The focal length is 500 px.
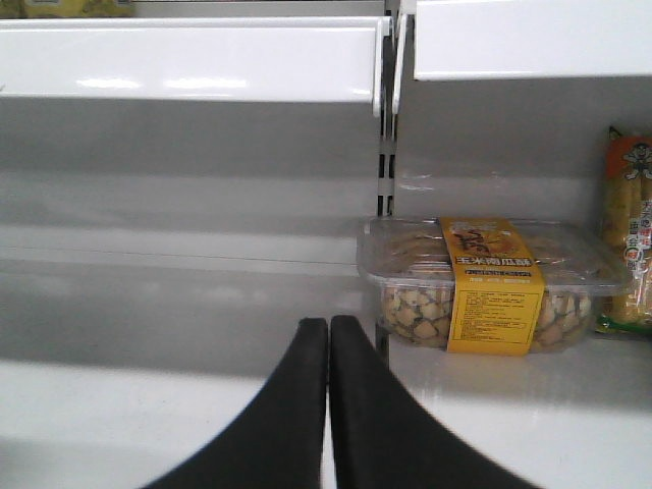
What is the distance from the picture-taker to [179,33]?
0.198 m

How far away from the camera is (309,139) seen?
1.861 ft

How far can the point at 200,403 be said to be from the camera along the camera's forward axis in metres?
0.427

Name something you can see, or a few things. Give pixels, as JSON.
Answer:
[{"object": "clear snack tub", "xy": [489, 286]}]

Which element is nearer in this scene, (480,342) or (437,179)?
(480,342)

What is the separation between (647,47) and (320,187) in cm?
43.7

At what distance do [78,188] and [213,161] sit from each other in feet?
0.596

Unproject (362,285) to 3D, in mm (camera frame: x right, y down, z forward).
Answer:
(45, 69, 604)

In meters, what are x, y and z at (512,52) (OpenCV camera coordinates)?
(0.064, -0.060, 0.172)

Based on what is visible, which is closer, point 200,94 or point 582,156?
point 200,94

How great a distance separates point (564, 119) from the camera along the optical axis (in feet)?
1.723

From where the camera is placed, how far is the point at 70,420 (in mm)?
412

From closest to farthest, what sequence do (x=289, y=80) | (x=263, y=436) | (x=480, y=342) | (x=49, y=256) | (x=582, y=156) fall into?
(x=263, y=436) < (x=289, y=80) < (x=480, y=342) < (x=582, y=156) < (x=49, y=256)

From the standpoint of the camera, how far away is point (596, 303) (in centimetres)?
43.8

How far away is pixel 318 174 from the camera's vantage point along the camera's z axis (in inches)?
22.96

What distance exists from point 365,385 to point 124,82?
0.560 ft

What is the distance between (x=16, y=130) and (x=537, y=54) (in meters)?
0.621

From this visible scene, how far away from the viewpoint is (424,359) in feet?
1.534
